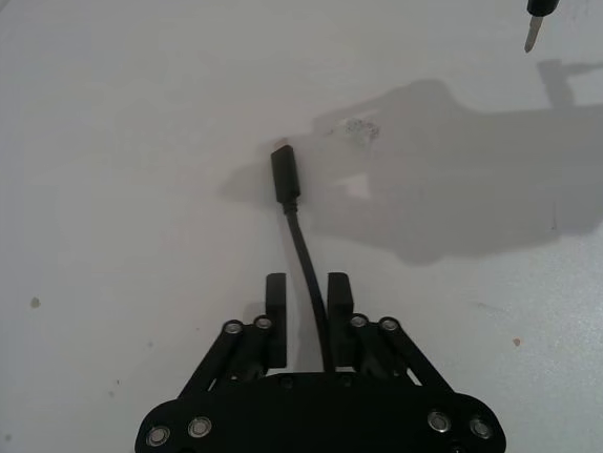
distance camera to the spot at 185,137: 0.23 m.
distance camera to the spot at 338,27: 0.27 m.
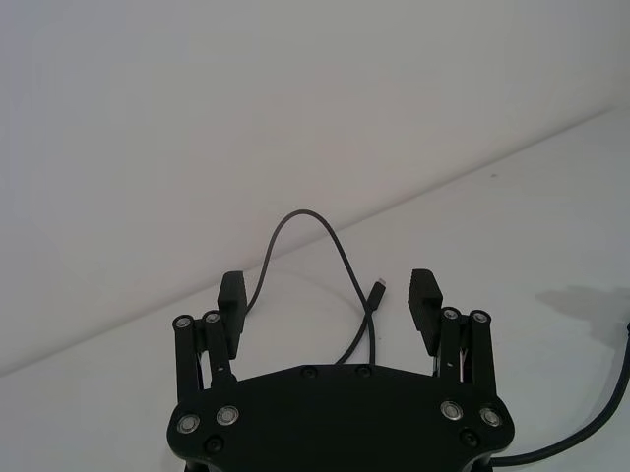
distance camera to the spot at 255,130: 0.38 m.
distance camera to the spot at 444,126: 0.52 m.
